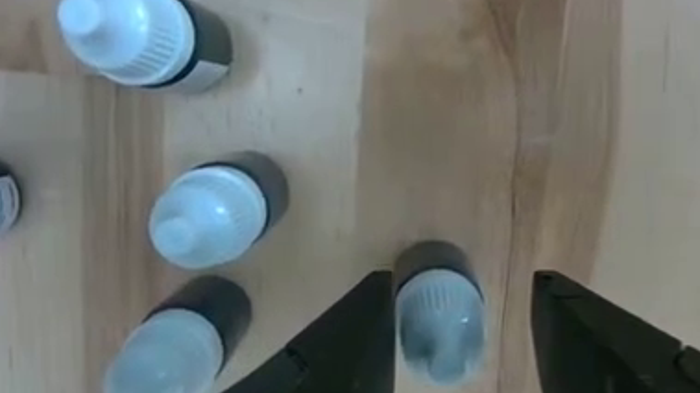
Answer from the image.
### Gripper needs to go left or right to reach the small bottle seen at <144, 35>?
Left.

